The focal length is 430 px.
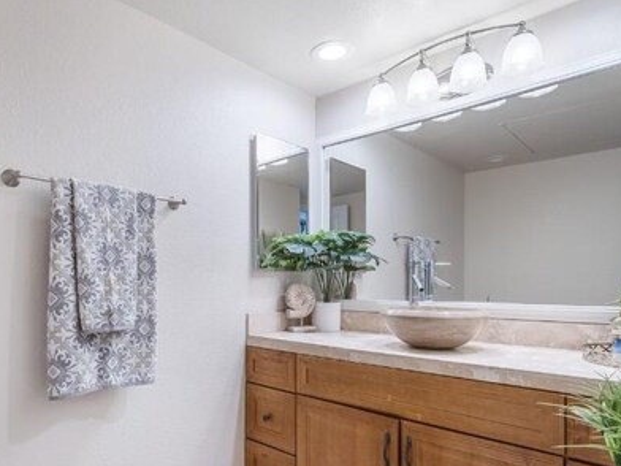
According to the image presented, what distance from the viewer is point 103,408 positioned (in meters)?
1.37

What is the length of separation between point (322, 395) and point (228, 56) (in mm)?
1545

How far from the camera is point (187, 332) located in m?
1.69

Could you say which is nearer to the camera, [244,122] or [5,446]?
[5,446]

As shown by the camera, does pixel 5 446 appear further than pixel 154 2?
No

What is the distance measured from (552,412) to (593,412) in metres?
0.50

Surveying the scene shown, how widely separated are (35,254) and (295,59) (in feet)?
4.77

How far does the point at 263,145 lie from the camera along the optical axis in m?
2.14

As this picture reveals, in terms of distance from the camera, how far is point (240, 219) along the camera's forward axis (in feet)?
6.52

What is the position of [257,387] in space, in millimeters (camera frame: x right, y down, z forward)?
(-252, 711, 1886)

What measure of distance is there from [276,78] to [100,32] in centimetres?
95

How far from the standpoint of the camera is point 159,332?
1585mm

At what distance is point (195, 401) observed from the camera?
1.69m

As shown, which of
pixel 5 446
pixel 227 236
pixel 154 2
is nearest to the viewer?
pixel 5 446

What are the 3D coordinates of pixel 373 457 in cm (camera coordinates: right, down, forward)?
(21, 80, 151)

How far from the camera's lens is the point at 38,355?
1.22m

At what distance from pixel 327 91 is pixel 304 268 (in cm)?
100

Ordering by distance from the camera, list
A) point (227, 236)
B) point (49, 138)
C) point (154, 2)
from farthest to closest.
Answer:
point (227, 236)
point (154, 2)
point (49, 138)

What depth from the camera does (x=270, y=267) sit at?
6.80ft

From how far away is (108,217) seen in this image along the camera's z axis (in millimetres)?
1365

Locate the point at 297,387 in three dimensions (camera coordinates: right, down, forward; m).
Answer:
(-0.07, 0.65, 1.75)

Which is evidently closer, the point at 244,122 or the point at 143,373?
the point at 143,373

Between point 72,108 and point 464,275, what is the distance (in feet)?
5.70
